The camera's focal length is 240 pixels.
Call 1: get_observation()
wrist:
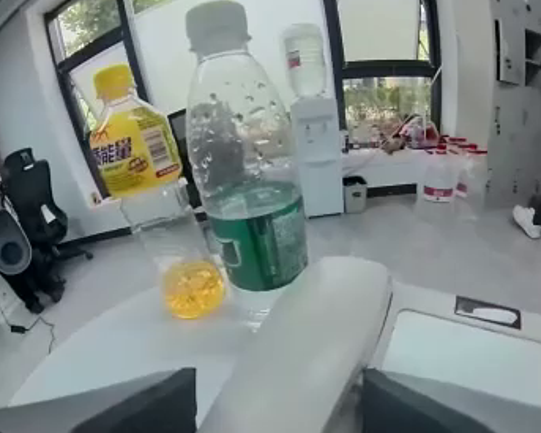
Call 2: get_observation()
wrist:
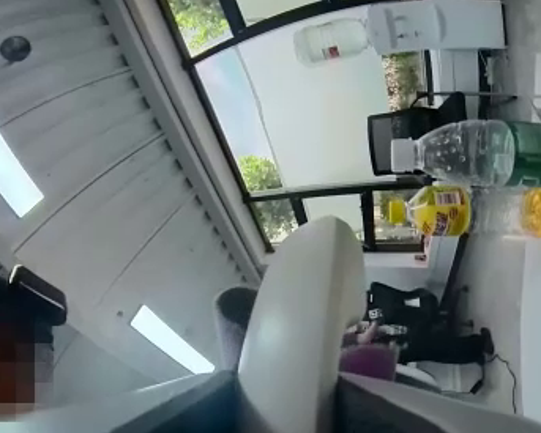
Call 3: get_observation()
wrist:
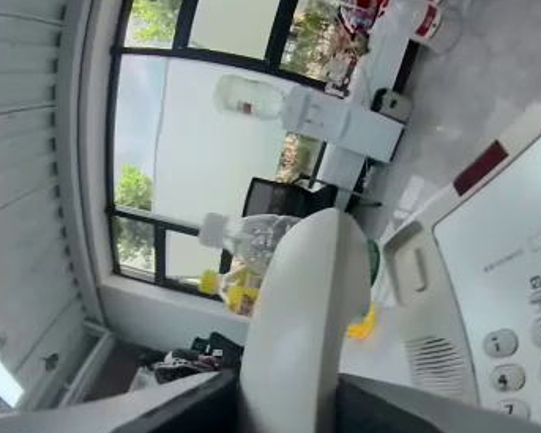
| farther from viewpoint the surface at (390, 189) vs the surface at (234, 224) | the surface at (390, 189) |
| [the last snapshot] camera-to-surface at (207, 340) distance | 7.4ft |
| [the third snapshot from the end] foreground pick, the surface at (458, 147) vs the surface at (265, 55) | the surface at (458, 147) |
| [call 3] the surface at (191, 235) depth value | 8.6ft |
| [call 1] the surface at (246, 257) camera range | 0.5ft |
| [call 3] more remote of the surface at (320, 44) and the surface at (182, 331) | the surface at (182, 331) |
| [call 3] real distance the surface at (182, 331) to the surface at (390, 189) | 10.0ft |
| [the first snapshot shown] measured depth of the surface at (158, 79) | 6.6ft |
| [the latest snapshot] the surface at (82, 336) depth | 8.6ft |
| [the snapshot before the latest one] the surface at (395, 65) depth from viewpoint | 5.9ft |
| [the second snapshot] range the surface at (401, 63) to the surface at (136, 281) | 10.0ft |
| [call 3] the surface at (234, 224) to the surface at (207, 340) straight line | 8.2ft |
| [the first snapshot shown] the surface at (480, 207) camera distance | 4.7ft |
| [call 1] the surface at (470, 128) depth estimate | 4.9ft |
